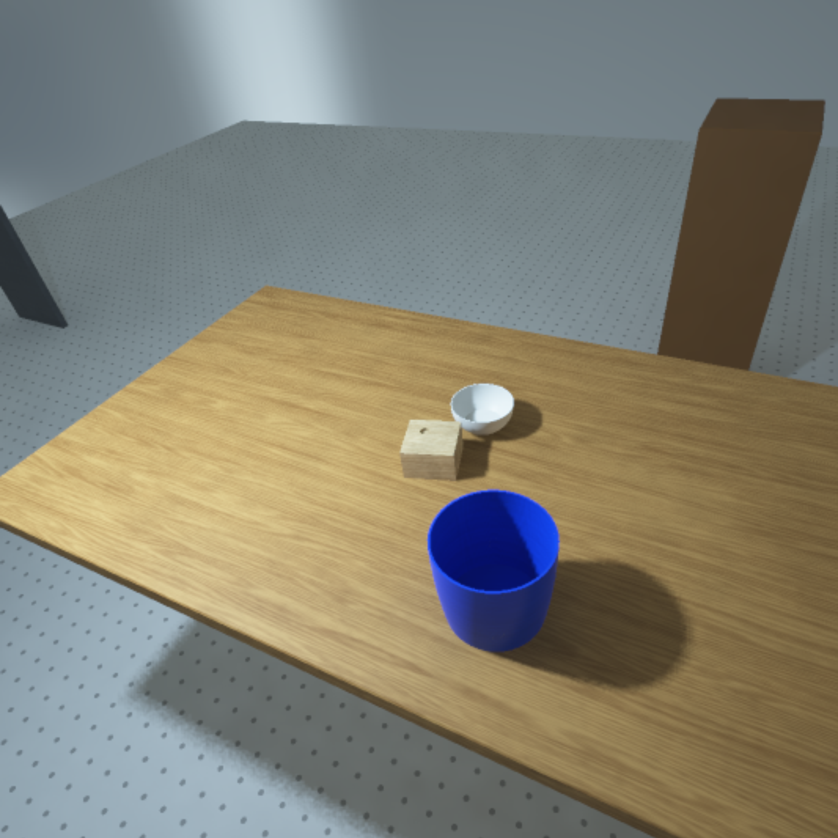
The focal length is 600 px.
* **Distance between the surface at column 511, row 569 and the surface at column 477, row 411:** 30.5cm
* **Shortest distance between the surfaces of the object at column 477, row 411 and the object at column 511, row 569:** 21.1cm
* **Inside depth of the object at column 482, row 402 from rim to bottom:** 3.8cm
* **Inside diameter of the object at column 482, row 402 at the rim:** 9.3cm
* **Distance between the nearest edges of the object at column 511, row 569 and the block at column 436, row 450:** 14.5cm
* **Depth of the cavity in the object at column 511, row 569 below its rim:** 12.0cm
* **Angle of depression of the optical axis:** 39 degrees
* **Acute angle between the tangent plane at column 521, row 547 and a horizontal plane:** 84 degrees
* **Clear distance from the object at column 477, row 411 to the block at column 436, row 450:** 0.9cm
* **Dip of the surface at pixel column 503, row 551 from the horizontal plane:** 83 degrees
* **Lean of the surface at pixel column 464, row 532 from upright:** 4 degrees
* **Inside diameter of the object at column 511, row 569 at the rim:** 13.0cm
